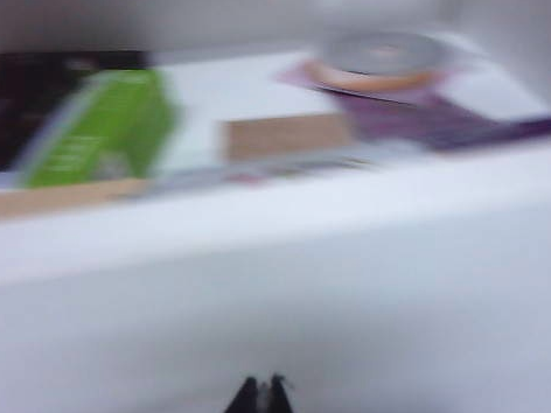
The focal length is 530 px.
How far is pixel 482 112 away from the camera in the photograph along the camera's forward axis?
0.374 metres

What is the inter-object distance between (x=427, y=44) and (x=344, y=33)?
87mm

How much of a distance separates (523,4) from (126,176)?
12.71 inches

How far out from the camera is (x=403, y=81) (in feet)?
1.365

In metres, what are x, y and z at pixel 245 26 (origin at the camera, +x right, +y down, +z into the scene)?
(-0.029, -0.175, 0.510)

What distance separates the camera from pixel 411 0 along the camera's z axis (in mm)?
517

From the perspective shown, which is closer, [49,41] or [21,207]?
[21,207]

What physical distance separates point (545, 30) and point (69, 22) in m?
0.401

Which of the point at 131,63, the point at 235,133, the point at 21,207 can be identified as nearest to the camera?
the point at 21,207

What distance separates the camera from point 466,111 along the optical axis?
0.368m

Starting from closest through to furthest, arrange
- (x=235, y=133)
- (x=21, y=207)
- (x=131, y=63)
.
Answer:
(x=21, y=207) < (x=235, y=133) < (x=131, y=63)

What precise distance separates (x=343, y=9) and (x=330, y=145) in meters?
0.259

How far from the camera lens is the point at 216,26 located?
1.664ft

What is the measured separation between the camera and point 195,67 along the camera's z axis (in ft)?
1.611

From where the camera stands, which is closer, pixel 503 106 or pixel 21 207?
pixel 21 207

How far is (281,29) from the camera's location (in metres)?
0.517

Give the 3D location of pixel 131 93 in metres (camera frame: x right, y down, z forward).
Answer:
(-0.093, -0.073, 0.347)

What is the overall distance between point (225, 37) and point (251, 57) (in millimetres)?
39

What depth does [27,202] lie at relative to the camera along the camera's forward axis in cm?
23.7

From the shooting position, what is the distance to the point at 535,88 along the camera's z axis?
0.398 metres

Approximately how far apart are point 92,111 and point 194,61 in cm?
19.0

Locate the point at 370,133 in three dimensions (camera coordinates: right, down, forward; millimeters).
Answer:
(62, -48, 343)
